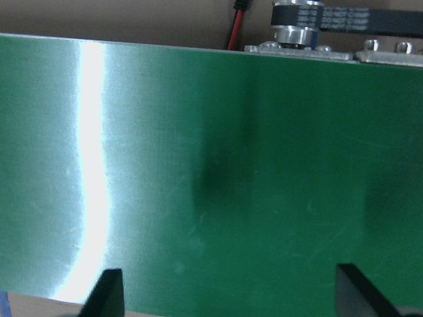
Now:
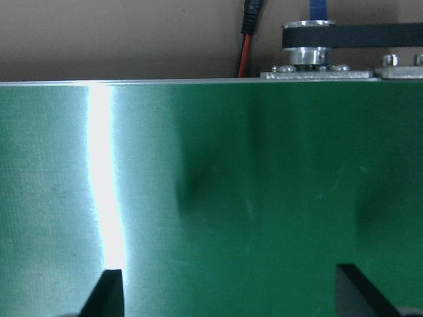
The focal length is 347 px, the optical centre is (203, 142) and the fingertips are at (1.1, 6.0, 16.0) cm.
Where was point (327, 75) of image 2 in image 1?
[309, 54]
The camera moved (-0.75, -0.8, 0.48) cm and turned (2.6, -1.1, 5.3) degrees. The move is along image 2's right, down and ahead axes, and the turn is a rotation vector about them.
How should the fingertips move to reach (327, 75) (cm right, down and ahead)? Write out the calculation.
In image 1: (309, 54)
Lens distortion: small
Corrected for the turn = (309, 54) rotated by (-2.6, 1.1, -5.3) degrees = (307, 60)
Parallax in x = 307 − 327 = -20 px
Pixels from centre = 307 − 203 = 104 px
Depth = (focal length × move right − pixels from centre × move ahead) ÷ parallax = (347 × (-0.75) − 104 × 0.48) ÷ (-20) = (-260.25 − 49.92) ÷ (-20) = -310.17 ÷ (-20) = 15.5 cm
Right of the camera = (x − centre x) × depth ÷ focal length = (327 − 203) × 15.5 ÷ 347 = 5.5 cm
Down from the camera = (y − centre y) × depth ÷ focal length = (75 − 142) × 15.5 ÷ 347 = -3.0 cm
From the fingertips = (right, down, depth) − fingertips = (5.5, -3.0, 15.5) − (1.1, 6.0, 16.0) = (4.4, -9.0, -0.5) cm
Between the fingers? no
